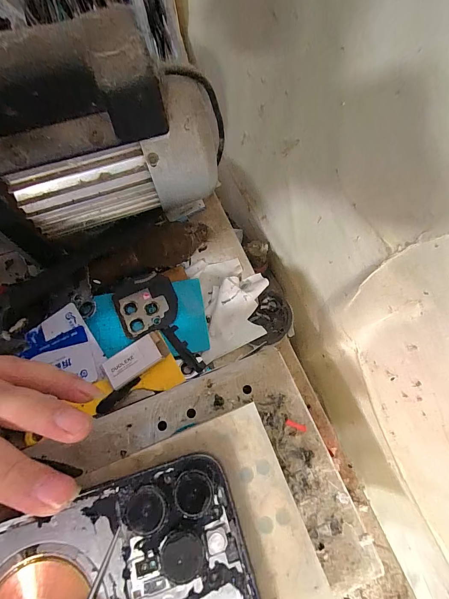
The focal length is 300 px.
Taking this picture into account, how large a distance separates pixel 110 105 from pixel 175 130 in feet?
0.16

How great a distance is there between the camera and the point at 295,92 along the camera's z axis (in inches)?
10.02

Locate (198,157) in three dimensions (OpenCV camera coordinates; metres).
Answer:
(-0.021, -0.115, 0.243)

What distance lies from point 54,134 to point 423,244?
0.25 meters

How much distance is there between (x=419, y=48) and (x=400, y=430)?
0.28 metres

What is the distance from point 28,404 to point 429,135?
0.780ft

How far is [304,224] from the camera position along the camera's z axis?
315 millimetres

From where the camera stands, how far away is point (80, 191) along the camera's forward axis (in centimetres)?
24.0

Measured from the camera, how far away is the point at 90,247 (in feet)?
1.01

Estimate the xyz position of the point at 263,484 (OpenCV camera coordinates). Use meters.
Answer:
(0.017, 0.081, 0.132)

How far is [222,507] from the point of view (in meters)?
0.12

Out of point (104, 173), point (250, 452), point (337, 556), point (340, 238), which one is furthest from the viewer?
point (340, 238)

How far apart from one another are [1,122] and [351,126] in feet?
0.76

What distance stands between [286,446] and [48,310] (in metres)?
0.25

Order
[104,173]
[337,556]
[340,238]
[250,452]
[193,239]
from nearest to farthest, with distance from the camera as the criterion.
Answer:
[250,452]
[337,556]
[104,173]
[340,238]
[193,239]

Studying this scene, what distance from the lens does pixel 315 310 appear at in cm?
34.5

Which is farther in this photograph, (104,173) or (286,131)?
(286,131)

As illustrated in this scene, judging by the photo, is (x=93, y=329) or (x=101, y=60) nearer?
(x=101, y=60)

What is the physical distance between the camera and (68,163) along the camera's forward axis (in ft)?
0.73

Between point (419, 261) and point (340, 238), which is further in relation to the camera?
point (340, 238)

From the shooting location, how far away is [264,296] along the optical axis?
299 mm

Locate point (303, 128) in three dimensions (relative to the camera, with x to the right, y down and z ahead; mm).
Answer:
(69, -149, 262)

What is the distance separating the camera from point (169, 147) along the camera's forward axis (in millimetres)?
234
